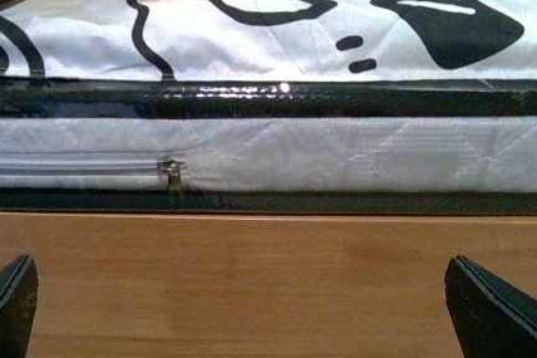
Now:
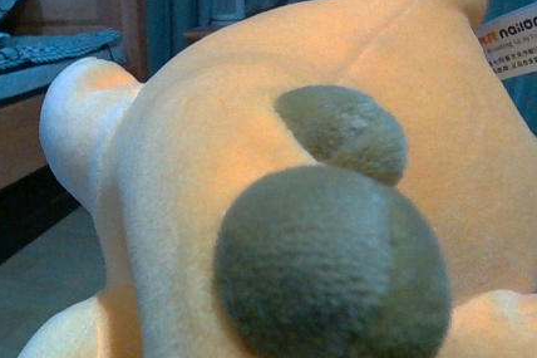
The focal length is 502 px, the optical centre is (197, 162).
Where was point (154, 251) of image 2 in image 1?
moved
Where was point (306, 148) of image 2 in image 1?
moved
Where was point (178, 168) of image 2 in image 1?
moved
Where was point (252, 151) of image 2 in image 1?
moved
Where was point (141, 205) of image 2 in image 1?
moved
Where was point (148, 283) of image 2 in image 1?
moved
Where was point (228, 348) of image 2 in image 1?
moved
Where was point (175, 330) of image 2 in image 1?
moved
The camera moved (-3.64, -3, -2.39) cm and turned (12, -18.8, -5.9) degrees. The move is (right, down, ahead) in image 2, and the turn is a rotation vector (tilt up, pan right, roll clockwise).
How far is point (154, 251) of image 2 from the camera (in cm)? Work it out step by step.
Same point in image 1: it moved, so can't triangulate
Depth ≈ 6.6 cm
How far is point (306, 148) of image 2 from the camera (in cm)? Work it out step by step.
Same point in image 1: it moved, so can't triangulate
Depth ≈ 7.0 cm
